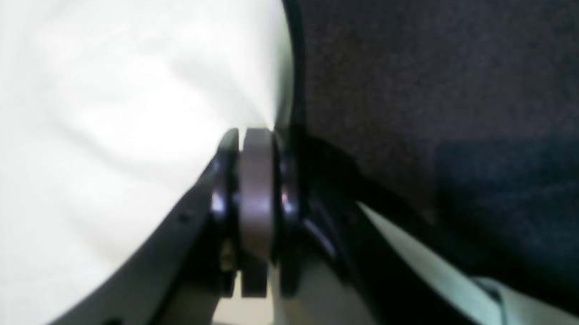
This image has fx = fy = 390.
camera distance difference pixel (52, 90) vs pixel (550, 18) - 6.2 centimeters
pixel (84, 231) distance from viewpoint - 16.5 centimeters
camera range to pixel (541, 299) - 10.4 centimeters
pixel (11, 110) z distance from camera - 17.3 centimeters
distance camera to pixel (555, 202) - 10.2 centimeters
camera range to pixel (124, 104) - 14.6 centimeters
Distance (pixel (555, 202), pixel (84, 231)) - 17.1 centimeters
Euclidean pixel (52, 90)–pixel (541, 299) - 18.9 centimeters
